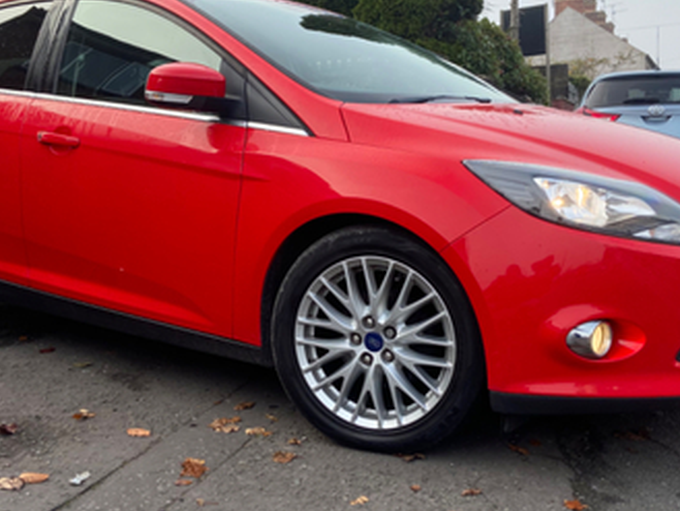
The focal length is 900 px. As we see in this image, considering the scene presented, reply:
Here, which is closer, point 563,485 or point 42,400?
point 563,485

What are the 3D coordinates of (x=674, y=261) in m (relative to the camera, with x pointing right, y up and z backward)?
(1.01, -0.02, -2.70)

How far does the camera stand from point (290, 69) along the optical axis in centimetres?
341

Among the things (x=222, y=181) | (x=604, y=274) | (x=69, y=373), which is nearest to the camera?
(x=604, y=274)

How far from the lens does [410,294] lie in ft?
9.87

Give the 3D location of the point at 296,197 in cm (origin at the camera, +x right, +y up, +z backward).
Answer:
(-15, 20, -314)

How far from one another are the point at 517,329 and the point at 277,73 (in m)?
1.33

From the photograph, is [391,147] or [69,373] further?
[69,373]

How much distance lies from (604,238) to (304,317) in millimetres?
1066

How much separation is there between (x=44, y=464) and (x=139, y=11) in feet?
6.14

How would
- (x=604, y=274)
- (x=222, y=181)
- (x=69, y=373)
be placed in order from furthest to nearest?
(x=69, y=373) → (x=222, y=181) → (x=604, y=274)

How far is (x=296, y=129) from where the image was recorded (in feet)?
10.6

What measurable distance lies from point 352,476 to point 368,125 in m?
1.19

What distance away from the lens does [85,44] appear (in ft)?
12.7

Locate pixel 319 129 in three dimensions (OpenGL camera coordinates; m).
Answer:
(-0.07, 0.45, -3.18)

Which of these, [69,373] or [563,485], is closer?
[563,485]

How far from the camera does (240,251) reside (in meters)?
3.28

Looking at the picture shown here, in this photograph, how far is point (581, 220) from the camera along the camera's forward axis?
2.74m

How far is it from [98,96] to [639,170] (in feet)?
7.16

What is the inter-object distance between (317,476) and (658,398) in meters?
1.10

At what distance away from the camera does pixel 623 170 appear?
9.60 ft

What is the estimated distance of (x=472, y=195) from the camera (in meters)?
2.85

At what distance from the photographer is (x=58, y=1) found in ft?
13.4
